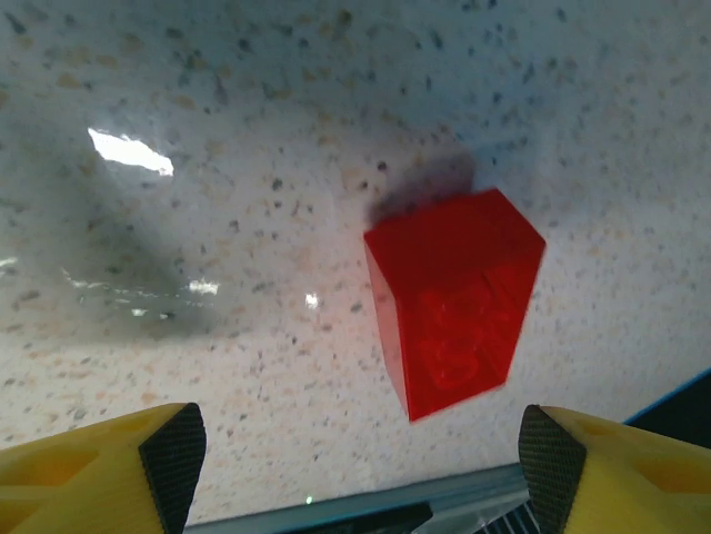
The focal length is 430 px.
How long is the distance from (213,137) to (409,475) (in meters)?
0.245

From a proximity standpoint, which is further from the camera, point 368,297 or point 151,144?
point 368,297

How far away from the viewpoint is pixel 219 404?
0.129m

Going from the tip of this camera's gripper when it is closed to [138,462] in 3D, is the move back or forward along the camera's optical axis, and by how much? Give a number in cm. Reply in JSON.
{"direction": "back", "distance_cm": 2.7}

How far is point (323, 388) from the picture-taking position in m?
0.144

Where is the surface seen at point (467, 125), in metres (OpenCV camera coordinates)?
(0.022, -0.028, 0.085)

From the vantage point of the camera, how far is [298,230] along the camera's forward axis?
9.1 centimetres

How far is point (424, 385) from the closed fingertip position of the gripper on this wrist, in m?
0.025

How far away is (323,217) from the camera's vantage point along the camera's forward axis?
0.090 metres

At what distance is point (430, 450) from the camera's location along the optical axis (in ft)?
0.770

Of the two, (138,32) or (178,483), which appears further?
(178,483)

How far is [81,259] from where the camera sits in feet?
0.257

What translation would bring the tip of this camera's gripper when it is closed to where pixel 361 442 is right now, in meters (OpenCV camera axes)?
(0.001, 0.044, 0.099)

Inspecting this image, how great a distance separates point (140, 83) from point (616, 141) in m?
0.103

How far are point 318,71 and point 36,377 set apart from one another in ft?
0.298

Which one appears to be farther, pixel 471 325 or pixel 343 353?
pixel 343 353

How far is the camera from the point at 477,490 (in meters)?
0.363

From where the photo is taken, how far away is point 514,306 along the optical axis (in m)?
0.098

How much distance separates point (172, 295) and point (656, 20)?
111mm

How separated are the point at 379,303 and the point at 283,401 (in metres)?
0.058

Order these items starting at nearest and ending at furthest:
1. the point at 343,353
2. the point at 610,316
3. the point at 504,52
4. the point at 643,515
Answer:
the point at 643,515, the point at 504,52, the point at 343,353, the point at 610,316

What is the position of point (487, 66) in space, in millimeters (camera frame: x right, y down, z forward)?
(24, -36, 77)

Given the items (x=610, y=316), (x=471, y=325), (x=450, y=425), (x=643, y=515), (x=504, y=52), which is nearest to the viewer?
(x=643, y=515)

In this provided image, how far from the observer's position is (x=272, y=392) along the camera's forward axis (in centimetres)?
13.5

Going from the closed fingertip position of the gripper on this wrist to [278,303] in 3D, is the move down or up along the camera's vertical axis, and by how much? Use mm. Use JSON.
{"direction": "up", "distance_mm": 25}

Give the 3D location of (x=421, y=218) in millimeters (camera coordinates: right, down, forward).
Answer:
(14, -10, 92)

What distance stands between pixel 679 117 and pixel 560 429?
8.3cm
